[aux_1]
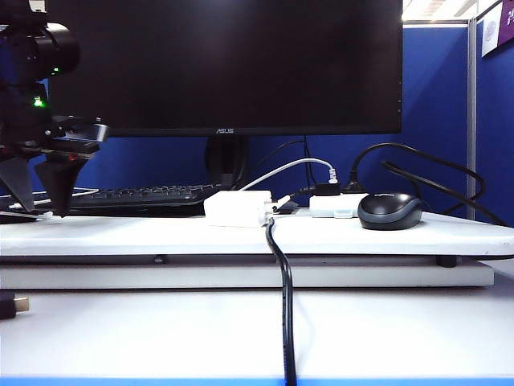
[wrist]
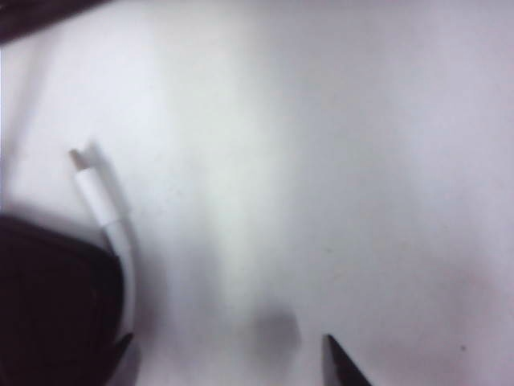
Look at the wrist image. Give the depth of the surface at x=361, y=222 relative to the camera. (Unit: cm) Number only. 11.2
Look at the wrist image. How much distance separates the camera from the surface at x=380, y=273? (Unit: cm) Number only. 11.2
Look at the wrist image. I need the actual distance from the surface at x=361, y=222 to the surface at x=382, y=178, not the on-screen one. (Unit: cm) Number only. 1.5
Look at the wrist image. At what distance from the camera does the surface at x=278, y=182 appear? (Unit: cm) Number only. 11.5
